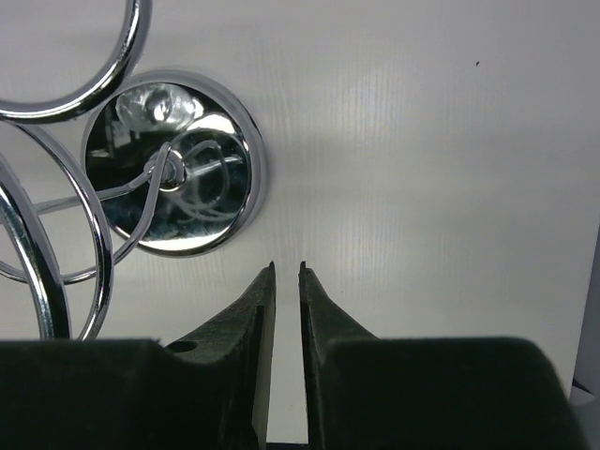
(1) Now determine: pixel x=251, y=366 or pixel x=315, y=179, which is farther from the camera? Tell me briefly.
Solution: Measured from the camera, the farther of pixel x=251, y=366 and pixel x=315, y=179 is pixel x=315, y=179.
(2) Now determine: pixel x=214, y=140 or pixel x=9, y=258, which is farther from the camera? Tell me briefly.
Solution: Measured from the camera, the farther of pixel x=214, y=140 and pixel x=9, y=258 is pixel x=9, y=258.
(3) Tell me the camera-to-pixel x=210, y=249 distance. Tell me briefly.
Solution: The range from the camera to pixel x=210, y=249 is 30.3 centimeters.
